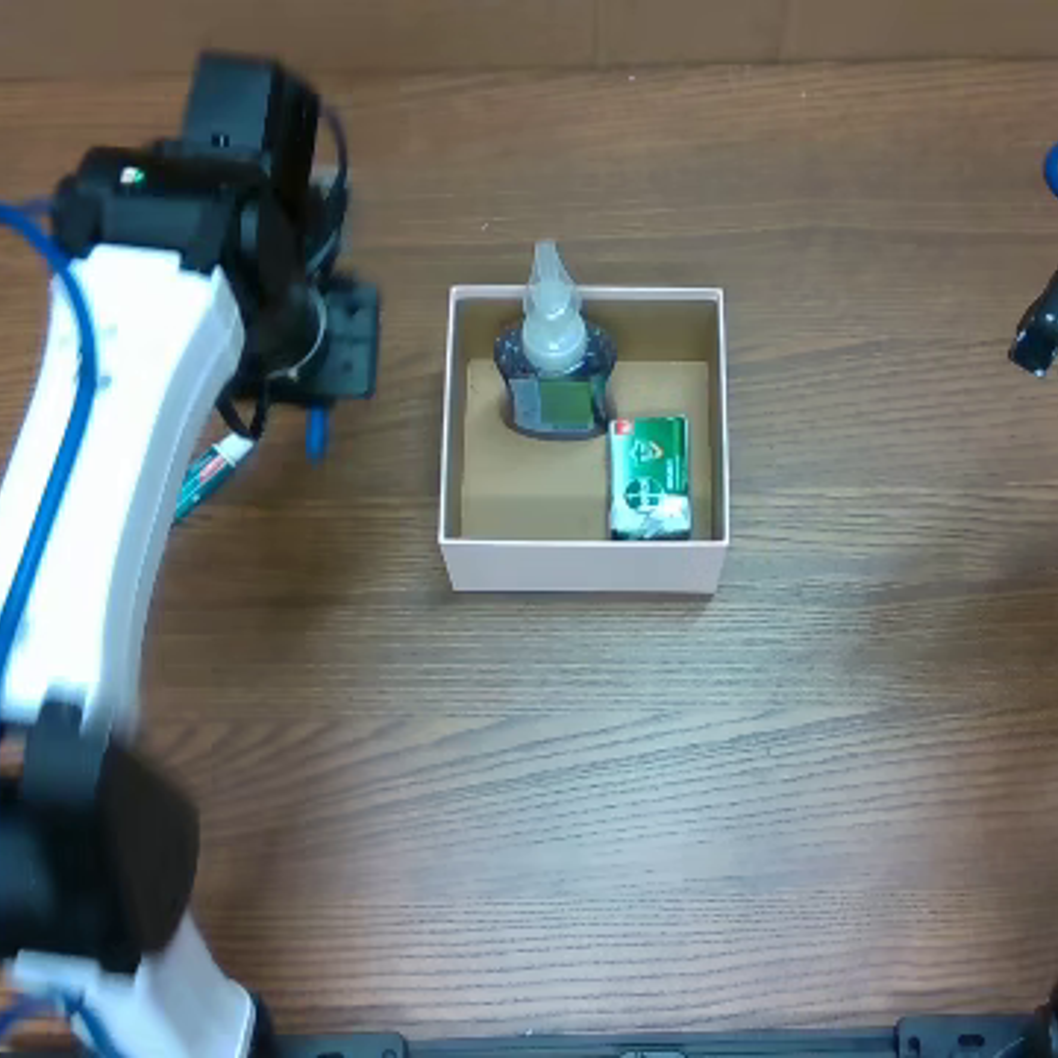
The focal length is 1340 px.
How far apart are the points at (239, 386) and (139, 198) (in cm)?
18.8
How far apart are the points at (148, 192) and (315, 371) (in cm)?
18.6
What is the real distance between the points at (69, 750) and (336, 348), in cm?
32.4
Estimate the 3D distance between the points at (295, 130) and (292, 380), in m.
0.132
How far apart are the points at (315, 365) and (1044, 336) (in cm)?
36.8
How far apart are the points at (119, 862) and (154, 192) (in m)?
0.253
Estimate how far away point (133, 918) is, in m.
0.458
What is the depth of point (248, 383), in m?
0.699
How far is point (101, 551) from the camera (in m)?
0.457
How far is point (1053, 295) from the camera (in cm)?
65.8
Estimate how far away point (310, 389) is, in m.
0.697
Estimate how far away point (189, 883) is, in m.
0.514
